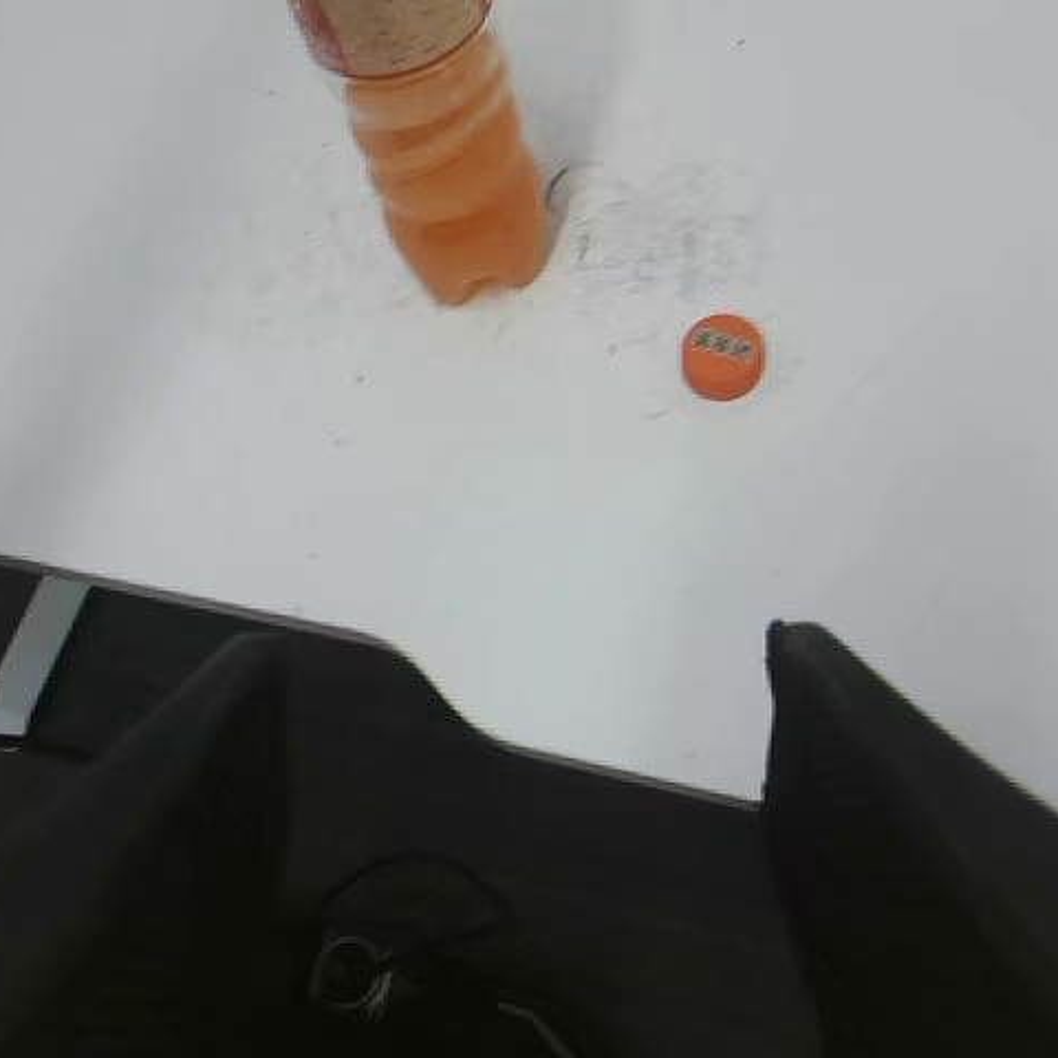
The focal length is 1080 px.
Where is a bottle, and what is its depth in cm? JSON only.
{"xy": [424, 67], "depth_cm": 30.9}
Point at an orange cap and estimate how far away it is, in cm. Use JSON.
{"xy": [726, 351], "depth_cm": 36.8}
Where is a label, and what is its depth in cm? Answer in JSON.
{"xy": [360, 38], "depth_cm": 29.5}
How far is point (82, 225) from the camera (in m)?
0.463
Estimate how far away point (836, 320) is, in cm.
38.1
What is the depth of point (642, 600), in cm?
34.9
